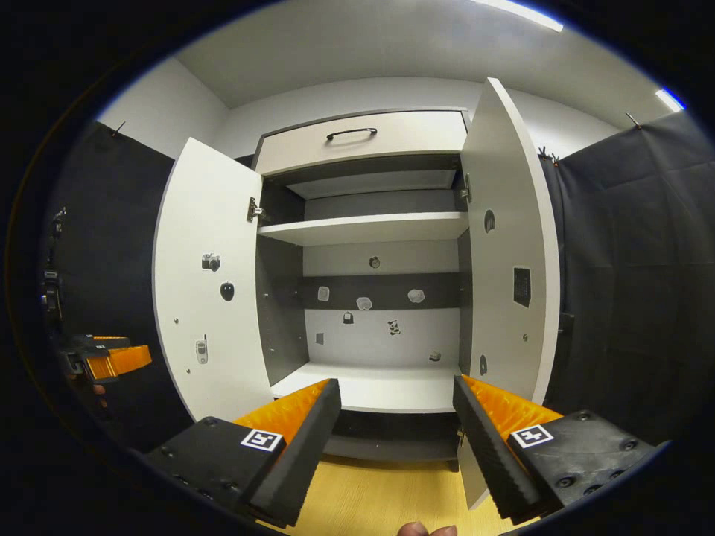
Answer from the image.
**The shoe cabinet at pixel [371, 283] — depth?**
67.4 centimeters

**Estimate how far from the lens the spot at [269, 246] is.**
54.0 centimeters

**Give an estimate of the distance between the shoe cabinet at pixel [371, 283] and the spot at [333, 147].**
44.5 centimeters

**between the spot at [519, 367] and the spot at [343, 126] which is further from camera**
the spot at [343, 126]

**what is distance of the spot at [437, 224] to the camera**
45.3 centimeters

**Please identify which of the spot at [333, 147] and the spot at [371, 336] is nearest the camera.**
the spot at [333, 147]

